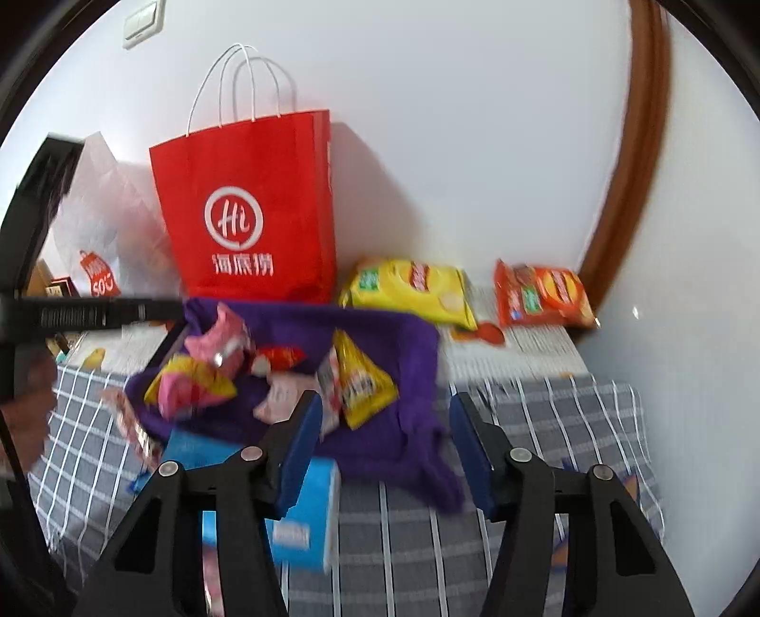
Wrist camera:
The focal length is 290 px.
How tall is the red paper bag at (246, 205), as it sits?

Approximately 26.5 cm.

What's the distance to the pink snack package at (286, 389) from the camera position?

Approximately 28.6 cm.

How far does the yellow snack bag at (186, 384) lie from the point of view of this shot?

Approximately 22.8 cm.

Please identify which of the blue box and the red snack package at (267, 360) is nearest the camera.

The blue box.

